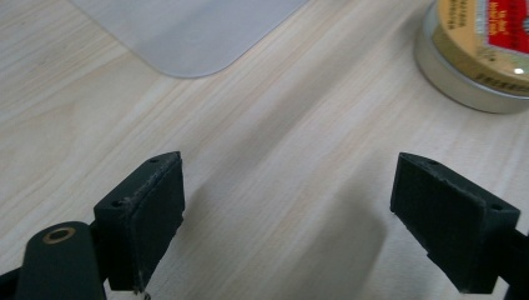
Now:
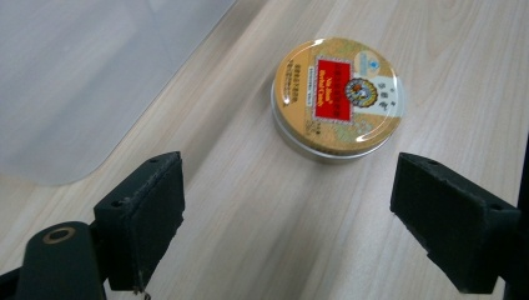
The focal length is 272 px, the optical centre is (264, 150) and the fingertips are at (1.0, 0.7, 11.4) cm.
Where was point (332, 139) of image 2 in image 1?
[511, 68]
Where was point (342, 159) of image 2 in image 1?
[511, 99]
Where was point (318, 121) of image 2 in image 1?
[492, 49]
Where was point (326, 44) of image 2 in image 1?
out of view
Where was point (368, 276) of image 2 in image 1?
out of view
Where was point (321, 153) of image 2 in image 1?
[487, 87]
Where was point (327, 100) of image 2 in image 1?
[501, 30]
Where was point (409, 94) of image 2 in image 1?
out of view
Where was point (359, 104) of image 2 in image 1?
out of view
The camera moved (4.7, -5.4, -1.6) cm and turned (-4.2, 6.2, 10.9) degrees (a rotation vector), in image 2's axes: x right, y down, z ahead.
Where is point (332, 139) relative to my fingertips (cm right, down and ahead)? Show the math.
In image 1: (511, 68)
Lens distortion: small
With the camera's turn undone = (511, 68) rotated by (4.2, -6.2, -10.9) degrees = (448, 13)
Disparity in y = 13 - 139 = -126 px
Pixels from centre = 13 - 150 = -137 px
Depth = (focal length · move down - pixels from centre · move ahead) / disparity = (272 · (-5.4) - (-137) · (-1.6)) / (-126) = (-1468.8 - 219.2) / (-126) = -1688 / (-126) = 13.4 cm
Right of the camera = (x - centre x) · depth / focal length = (332 - 264) · 13.4 / 272 = 3.4 cm
Down from the camera = (y - centre y) · depth / focal length = (139 - 150) · 13.4 / 272 = -0.5 cm
Offset = (right, down, depth) - fingertips = (3.4, -0.5, 13.4) - (1.0, 0.7, 11.4) = (2.4, -1.2, 2.0) cm
Between the fingers? no
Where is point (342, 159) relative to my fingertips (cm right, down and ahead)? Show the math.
In image 1: (511, 99)
Lens distortion: small
With the camera's turn undone = (511, 99) rotated by (4.2, -6.2, -10.9) degrees = (452, 43)
Disparity in y = 43 - 159 = -116 px
Pixels from centre = 43 - 150 = -107 px
Depth = (focal length · move down - pixels from centre · move ahead) / disparity = (272 · (-5.4) - (-107) · (-1.6)) / (-116) = (-1468.8 - 171.2) / (-116) = -1640 / (-116) = 14.1 cm
Right of the camera = (x - centre x) · depth / focal length = (342 - 264) · 14.1 / 272 = 4.0 cm
Down from the camera = (y - centre y) · depth / focal length = (159 - 150) · 14.1 / 272 = 0.5 cm
Offset = (right, down, depth) - fingertips = (4.0, 0.5, 14.1) - (1.0, 0.7, 11.4) = (3.0, -0.2, 2.7) cm
Between the fingers? no
